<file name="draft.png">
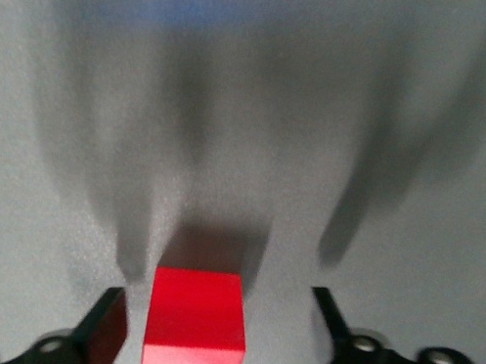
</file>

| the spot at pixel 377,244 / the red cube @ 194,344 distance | 3.2 inches. |
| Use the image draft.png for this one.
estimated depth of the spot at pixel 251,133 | 4.9 inches. |
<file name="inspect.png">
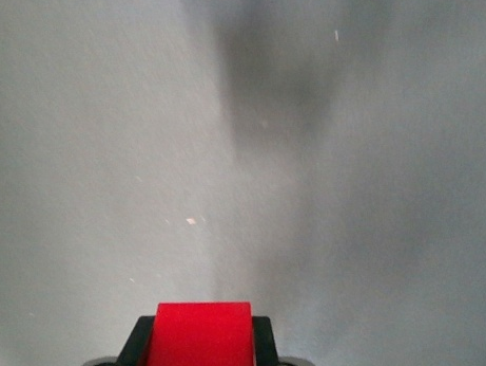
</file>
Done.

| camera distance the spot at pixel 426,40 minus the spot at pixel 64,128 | -1.4 inches. |
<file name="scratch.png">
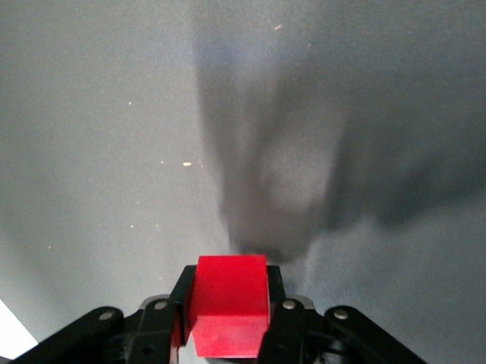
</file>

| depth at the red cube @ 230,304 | 4.9 inches. |
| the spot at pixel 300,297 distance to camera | 5.3 inches. |
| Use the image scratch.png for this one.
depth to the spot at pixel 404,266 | 5.8 inches. |
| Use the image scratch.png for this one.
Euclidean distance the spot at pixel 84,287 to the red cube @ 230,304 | 7.8 inches. |
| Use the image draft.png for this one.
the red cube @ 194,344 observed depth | 5.0 inches. |
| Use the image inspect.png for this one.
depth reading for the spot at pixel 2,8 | 7.1 inches. |
